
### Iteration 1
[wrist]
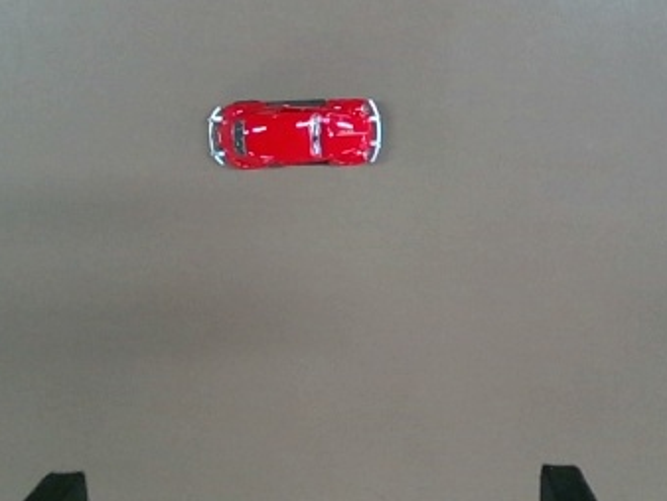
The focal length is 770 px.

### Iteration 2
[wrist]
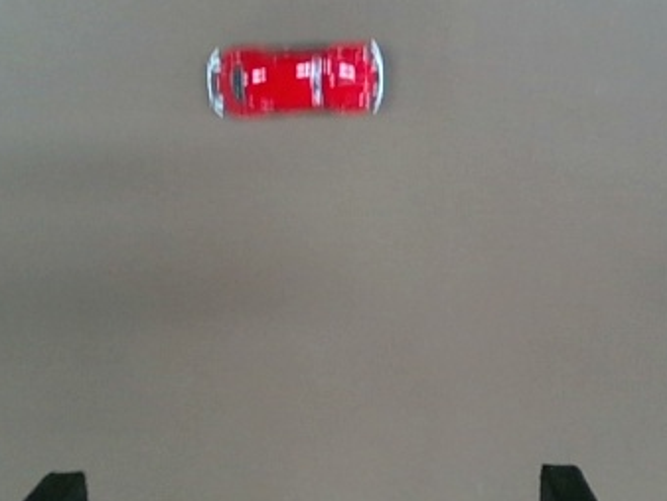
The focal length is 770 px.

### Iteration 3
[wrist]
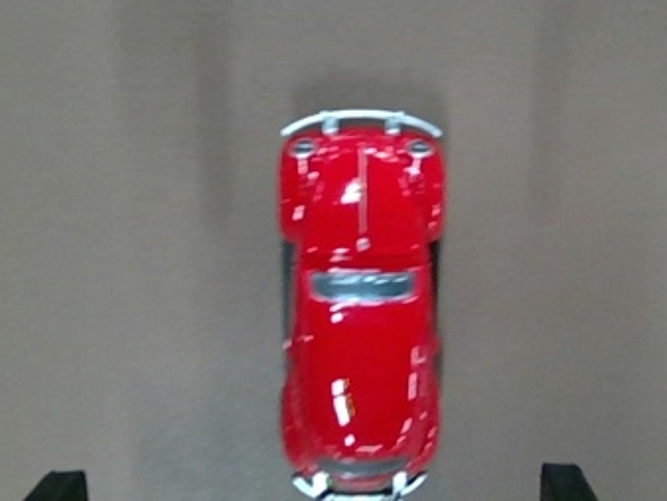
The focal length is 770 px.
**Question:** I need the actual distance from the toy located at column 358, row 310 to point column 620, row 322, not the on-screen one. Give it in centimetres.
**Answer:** 8.9 centimetres

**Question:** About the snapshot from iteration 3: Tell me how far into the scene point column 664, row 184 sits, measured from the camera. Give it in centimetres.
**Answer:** 22.1 centimetres

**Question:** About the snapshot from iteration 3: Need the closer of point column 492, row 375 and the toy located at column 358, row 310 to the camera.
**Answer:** the toy located at column 358, row 310

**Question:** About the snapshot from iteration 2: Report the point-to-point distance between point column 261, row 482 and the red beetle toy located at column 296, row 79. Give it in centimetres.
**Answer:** 31.8 centimetres

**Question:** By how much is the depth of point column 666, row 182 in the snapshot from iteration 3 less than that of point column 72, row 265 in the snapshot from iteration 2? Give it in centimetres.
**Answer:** 34.6 centimetres

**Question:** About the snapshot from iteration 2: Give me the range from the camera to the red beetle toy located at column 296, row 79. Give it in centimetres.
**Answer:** 50.0 centimetres

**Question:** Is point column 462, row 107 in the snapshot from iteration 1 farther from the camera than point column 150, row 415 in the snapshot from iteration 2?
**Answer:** no

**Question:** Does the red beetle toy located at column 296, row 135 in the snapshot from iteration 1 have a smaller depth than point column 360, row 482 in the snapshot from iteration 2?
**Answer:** yes

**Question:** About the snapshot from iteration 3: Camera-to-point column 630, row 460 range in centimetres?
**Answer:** 24.4 centimetres

